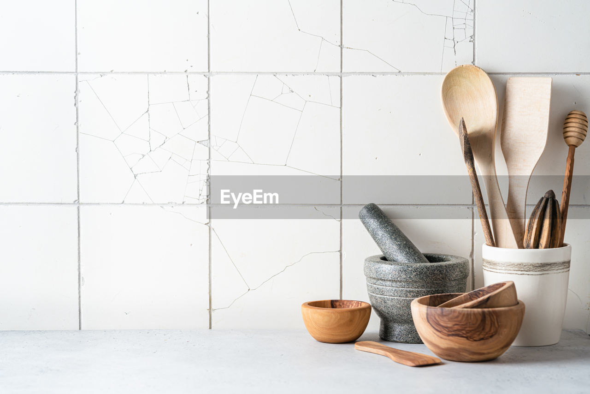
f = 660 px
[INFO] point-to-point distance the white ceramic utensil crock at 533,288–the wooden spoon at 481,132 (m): 0.20
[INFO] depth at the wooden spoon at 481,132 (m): 0.81
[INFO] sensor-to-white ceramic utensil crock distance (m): 0.73
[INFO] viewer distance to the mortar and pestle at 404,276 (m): 0.74
